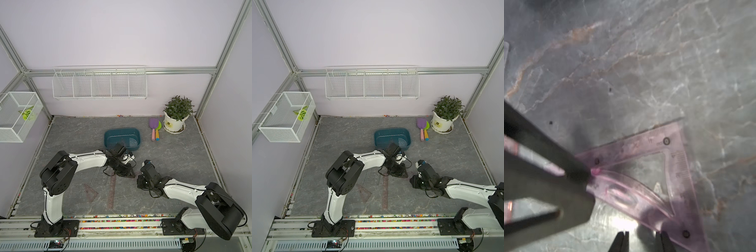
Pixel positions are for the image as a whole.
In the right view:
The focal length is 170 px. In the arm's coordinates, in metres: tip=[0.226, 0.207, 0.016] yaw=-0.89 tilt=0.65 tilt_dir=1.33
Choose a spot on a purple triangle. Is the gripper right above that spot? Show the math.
Purple triangle: pixel (633, 198)
Spot straight below the gripper: (646, 237)
Error right in the image: about -0.009 m
Error up in the image: about 0.021 m
Image right, in the arm's axes = (cos(yaw), sin(yaw)) = (cos(-0.89), sin(-0.89)) = (0.629, -0.777)
Image up, in the arm's axes = (-sin(yaw), cos(yaw)) = (0.777, 0.629)
Move = error right * image right + error up * image up = -0.009 * (0.629, -0.777) + 0.021 * (0.777, 0.629) = (0.011, 0.020) m
Goal = tip + move = (0.226, 0.207) + (0.011, 0.020) = (0.237, 0.227) m
Distance to move = sqrt(0.011^2 + 0.020^2) = 0.023 m
Lined up (within 0.02 m)? 0.023 >= 0.02, so no
